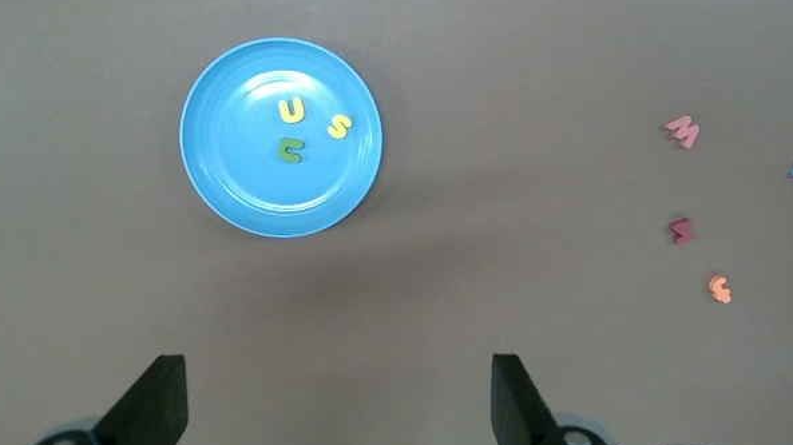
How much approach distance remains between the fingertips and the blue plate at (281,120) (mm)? Roughly 367 millimetres.
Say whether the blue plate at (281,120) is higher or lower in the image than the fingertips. Higher.
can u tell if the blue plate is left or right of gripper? Left.
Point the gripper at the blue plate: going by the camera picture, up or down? Up.
